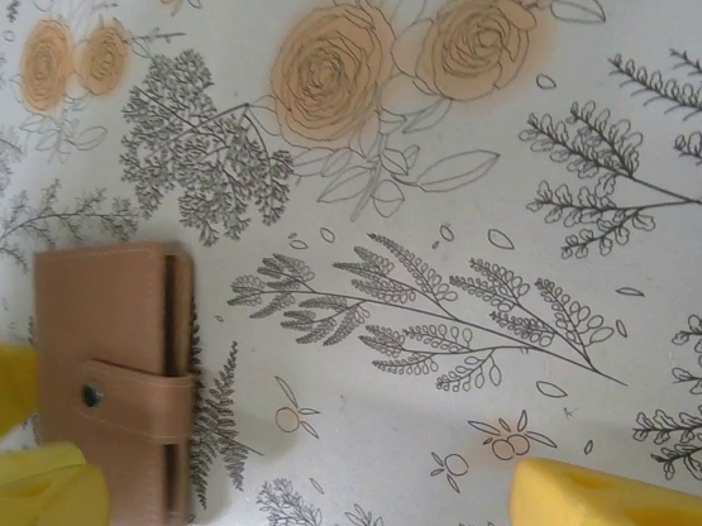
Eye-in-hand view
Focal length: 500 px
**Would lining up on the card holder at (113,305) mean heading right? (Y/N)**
N

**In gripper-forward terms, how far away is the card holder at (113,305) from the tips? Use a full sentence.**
The fingertips would draw even with the card holder at (113,305) after a forward move of 8.7 centimeters.

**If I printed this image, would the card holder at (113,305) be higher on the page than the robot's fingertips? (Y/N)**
Y.

